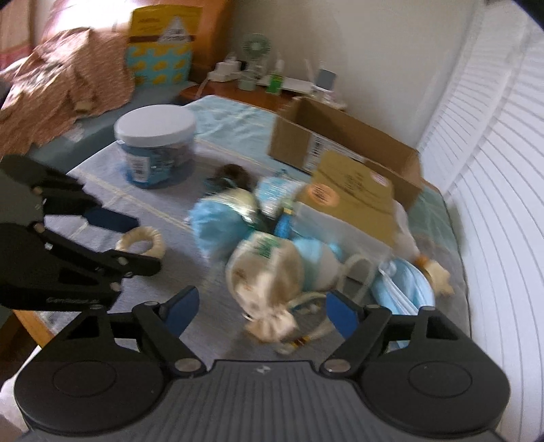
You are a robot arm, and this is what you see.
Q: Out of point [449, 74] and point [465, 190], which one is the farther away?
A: Point [449, 74]
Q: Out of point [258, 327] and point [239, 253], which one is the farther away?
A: Point [239, 253]
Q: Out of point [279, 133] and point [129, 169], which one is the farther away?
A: Point [279, 133]
